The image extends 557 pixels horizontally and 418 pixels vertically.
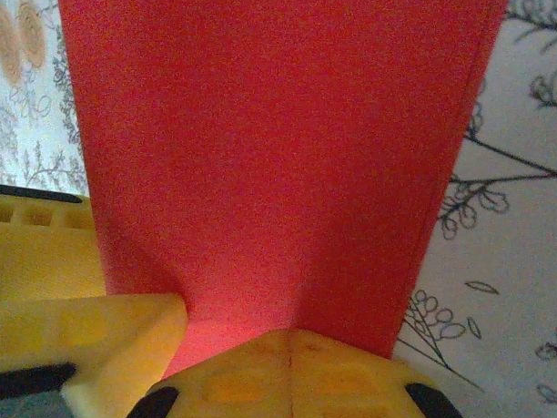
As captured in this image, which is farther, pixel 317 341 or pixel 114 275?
pixel 114 275

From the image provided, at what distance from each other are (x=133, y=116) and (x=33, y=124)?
14.1 cm

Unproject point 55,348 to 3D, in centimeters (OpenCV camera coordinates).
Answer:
(-4.7, 3.0, 7.6)

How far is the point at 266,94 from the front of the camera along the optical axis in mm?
75

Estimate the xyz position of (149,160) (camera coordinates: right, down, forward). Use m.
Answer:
(-0.034, -0.013, 0.093)

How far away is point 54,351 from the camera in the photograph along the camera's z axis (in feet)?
0.246

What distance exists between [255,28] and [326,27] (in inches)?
0.63

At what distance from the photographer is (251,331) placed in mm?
99

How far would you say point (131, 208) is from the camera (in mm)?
100

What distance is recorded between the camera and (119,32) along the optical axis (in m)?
0.079

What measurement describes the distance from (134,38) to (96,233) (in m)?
0.059

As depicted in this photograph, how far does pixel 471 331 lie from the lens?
0.061 meters

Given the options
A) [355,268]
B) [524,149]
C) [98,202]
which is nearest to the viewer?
[524,149]

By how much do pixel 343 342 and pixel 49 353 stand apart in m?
0.063

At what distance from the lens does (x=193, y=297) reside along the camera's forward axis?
10.5 centimetres

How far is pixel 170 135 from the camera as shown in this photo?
0.291 feet

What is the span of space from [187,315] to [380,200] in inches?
2.79

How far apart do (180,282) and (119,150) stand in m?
0.041

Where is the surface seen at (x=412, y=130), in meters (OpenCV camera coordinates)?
(0.023, -0.013, 0.059)

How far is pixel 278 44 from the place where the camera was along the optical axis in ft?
0.228

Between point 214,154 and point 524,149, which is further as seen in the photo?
point 214,154

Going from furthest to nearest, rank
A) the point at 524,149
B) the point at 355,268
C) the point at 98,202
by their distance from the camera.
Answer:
the point at 98,202, the point at 355,268, the point at 524,149

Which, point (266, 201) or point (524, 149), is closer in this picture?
point (524, 149)
